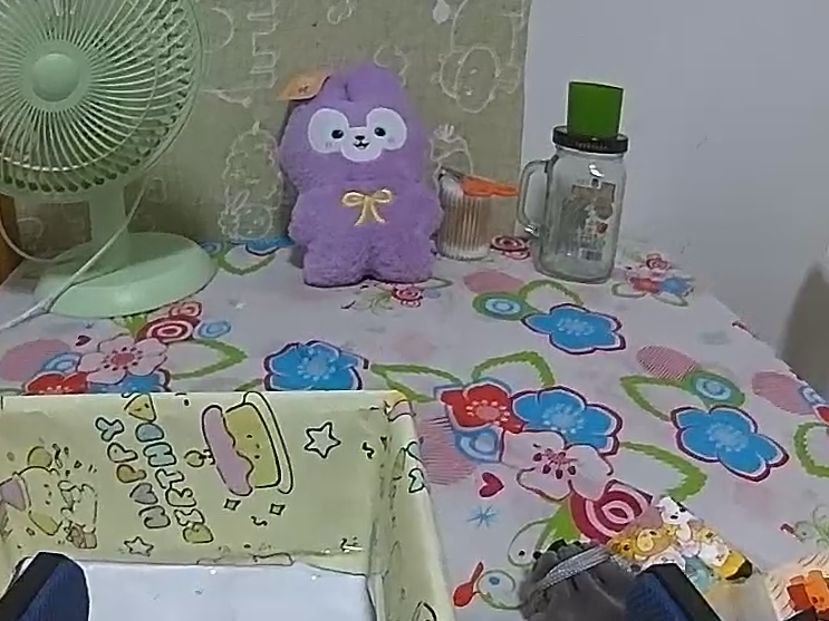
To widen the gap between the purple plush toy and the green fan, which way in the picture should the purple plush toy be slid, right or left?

Right

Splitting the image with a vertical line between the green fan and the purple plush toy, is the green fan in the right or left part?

Left

